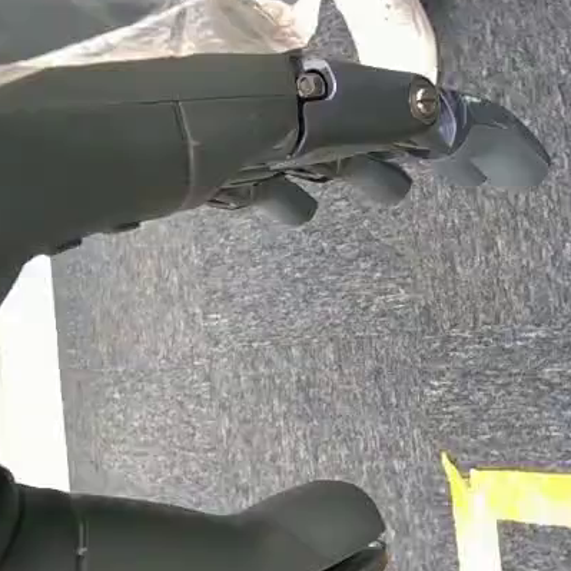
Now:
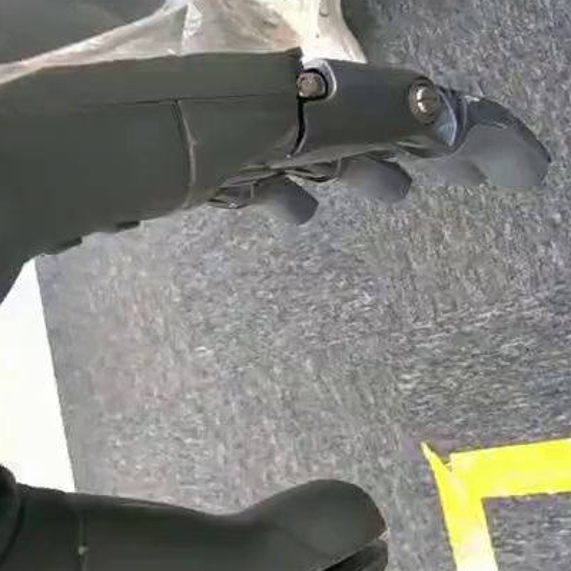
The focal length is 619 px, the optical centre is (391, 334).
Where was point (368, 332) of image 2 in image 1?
[399, 330]
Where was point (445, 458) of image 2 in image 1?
[465, 473]
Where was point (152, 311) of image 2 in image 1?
[167, 268]
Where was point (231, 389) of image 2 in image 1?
[242, 363]
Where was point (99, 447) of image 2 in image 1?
[96, 396]
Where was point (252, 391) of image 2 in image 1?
[265, 369]
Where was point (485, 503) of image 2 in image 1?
[501, 525]
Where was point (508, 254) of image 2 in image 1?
[565, 275]
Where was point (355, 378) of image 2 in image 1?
[378, 375]
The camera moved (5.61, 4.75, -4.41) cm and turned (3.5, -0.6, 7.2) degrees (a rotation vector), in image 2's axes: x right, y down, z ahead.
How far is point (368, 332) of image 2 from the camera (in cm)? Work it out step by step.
In image 1: (399, 330)
Lens distortion: small
Without the rotation = (399, 330) rotated by (-3.5, 0.6, -7.2) degrees = (407, 366)
Shift in x = 407 - 368 = 39 px
Pixels from centre = 407 - 391 = 16 px
Depth = (focal length * move right - pixels from centre * move ahead) / shift = (619 * 5.61 - 16 * (-4.41)) / 39 = (3472.59 - (-70.56)) / 39 = 3543.15 / 39 = 90.9 cm
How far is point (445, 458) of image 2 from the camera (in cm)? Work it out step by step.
In image 1: (465, 473)
Lens distortion: small
Without the rotation = (465, 473) rotated by (-3.5, 0.6, -7.2) degrees = (492, 502)
Shift in x = 492 - 445 = 47 px
Pixels from centre = 492 - 391 = 101 px
Depth = (focal length * move right - pixels from centre * move ahead) / shift = (619 * 5.61 - 101 * (-4.41)) / 47 = (3472.59 - (-445.41)) / 47 = 3918 / 47 = 83.4 cm
